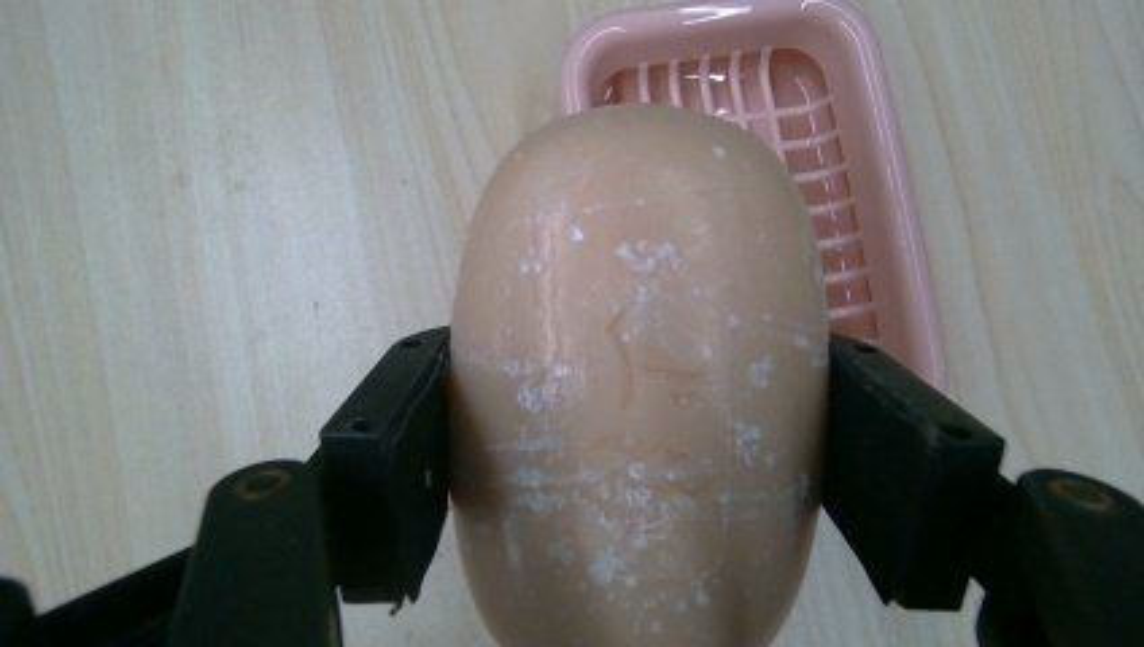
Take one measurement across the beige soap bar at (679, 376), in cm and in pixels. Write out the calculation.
Physical span ≈ 5.0 cm
Edge pixels: (451, 376), (826, 376)
Span in the image = 826 − 451 = 375 px
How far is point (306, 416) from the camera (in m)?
0.173
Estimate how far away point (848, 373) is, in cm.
7.9
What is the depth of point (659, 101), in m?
0.159
